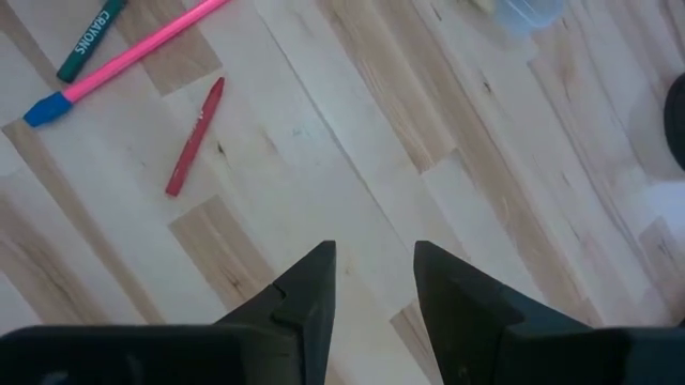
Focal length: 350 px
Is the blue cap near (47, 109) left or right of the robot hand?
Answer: Looks like left.
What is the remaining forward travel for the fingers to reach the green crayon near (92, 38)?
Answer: 14.1 cm forward.
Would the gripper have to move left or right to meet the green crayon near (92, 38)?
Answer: Pretty sure it's left.
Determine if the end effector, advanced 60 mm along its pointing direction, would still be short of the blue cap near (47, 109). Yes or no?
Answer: Yes
